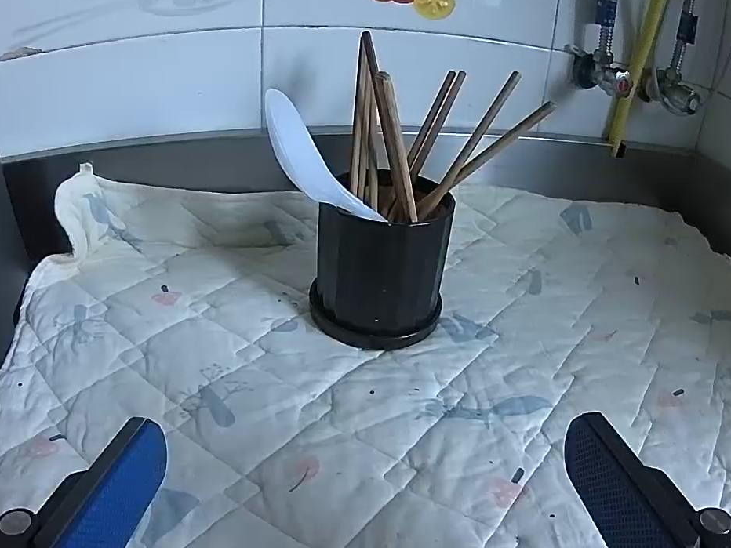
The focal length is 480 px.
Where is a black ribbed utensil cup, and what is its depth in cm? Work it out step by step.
Location: (377, 286)
Endpoints: (317, 262), (441, 275)
Size in the image = √((441 - 317)² + (275 - 262)²) = 125 px
Physical size ≈ 9.4 cm
Distance from the camera = focal length · physical size / size in the image = 480 · 9.4 / 125 = 36.1 cm
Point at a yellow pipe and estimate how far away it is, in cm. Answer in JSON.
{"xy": [643, 45], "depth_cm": 47.7}
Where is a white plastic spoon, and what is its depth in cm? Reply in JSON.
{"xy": [294, 148], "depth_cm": 29.4}
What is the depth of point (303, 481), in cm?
26.7
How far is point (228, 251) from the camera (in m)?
0.474
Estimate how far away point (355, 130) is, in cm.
38.5
